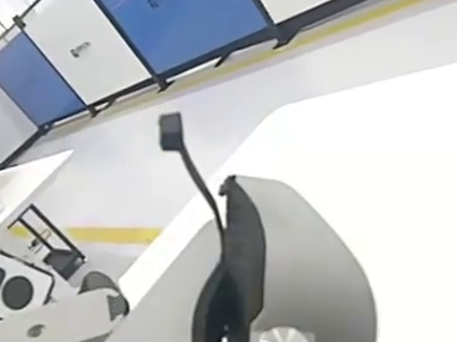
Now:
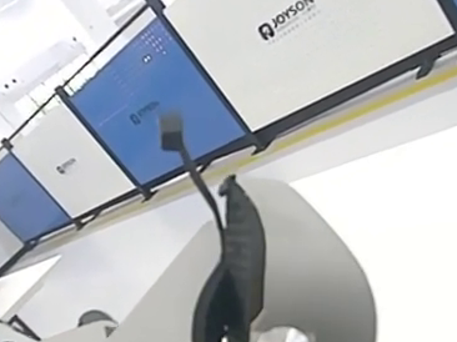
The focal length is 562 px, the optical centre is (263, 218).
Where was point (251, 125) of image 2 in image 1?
[275, 16]
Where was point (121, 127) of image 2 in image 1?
[138, 10]
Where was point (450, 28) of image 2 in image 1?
out of view
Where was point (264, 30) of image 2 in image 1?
out of view
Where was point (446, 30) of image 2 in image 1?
out of view
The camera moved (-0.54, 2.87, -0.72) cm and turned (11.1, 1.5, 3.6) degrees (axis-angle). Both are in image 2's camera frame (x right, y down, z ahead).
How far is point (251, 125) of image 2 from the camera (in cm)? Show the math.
Same point in image 1: (275, 16)
Lens distortion: small
With the camera's turn undone = (275, 16) rotated by (-11.1, -1.5, -3.6) degrees = (251, 132)
Parallax in y = 132 - 125 = 7 px, too small to triangulate
Depth ≈ 321.9 cm
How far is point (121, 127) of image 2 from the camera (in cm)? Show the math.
Same point in image 1: (138, 10)
Lens distortion: small
With the camera's turn undone = (138, 10) rotated by (-11.1, -1.5, -3.6) degrees = (120, 134)
Parallax in y = 134 - 127 = 7 px, too small to triangulate
Depth ≈ 370.4 cm
